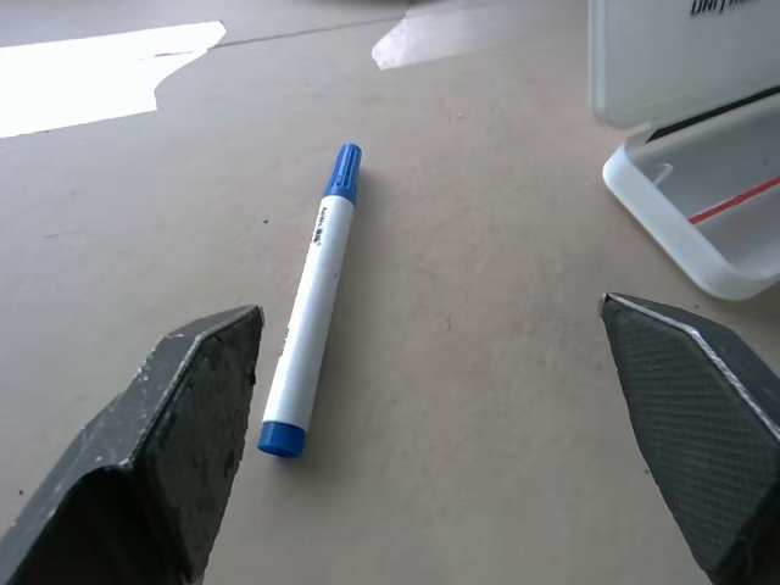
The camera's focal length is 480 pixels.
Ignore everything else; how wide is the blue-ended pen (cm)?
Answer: Approximately 1.3cm.
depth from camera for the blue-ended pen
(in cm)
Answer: I'd say 14.7cm.
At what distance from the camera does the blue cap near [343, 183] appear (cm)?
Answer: Roughly 19.4cm from the viewpoint.
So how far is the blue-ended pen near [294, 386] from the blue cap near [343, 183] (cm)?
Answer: About 8.8cm, straight-line.
